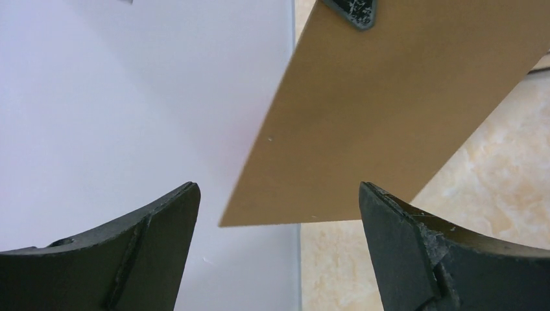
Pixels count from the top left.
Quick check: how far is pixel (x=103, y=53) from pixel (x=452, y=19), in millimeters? 611 millimeters
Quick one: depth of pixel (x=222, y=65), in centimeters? 72 centimeters
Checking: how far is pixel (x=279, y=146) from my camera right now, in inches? 10 inches
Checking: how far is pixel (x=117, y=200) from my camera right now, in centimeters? 56 centimeters
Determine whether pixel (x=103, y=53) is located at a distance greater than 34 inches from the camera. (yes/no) No
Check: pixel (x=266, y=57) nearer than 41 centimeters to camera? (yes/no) No
